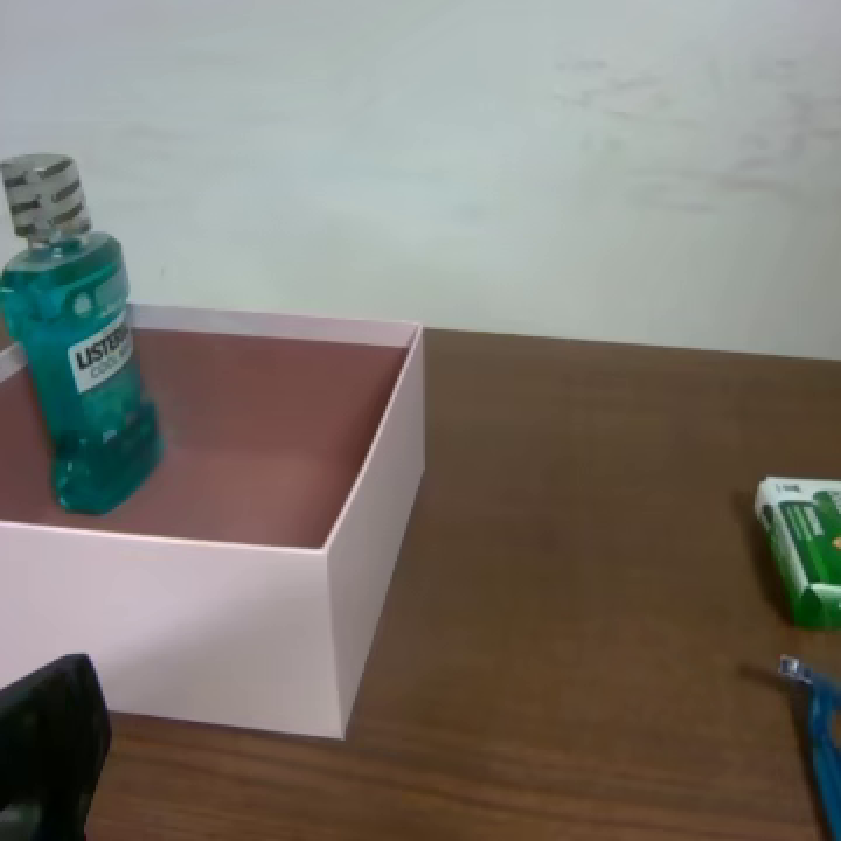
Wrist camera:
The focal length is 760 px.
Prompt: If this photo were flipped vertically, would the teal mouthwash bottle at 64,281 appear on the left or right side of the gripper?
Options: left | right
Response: left

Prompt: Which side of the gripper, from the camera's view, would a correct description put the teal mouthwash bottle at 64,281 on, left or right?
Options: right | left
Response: left

